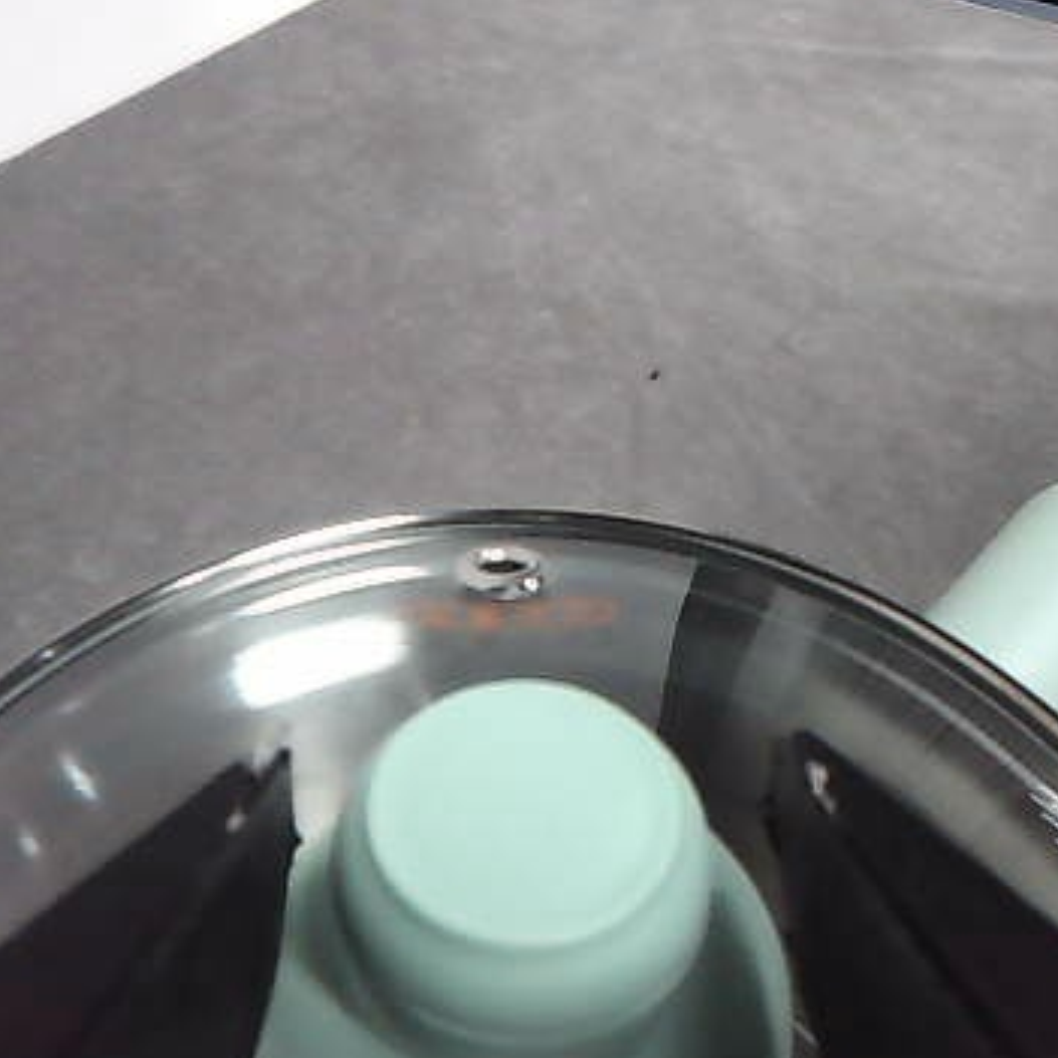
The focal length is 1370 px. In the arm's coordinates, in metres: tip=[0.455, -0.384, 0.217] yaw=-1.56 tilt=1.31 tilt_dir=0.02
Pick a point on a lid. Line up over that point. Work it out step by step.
Lid: pixel (158, 758)
Going straight down, the gripper lands at: (549, 782)
Offset right in the image ≈ -0.052 m
Offset up in the image ≈ 0.039 m
Image right, in the arm's axes = (cos(yaw), sin(yaw)) = (cos(-1.56), sin(-1.56)) = (0.011, -1.000)
Image up, in the arm's axes = (-sin(yaw), cos(yaw)) = (1.000, 0.011)
Move = offset right × image right + offset up × image up = -0.052 × (0.011, -1.000) + 0.039 × (1.000, 0.011) = (0.038, 0.052) m
New position = tip + move = (0.455, -0.384) + (0.038, 0.052) = (0.493, -0.332) m
Length of the move = √(0.038² + 0.052²) = 0.064 m
Lined up before the move (within 0.02 m)? 0.064 ≥ 0.02, so no
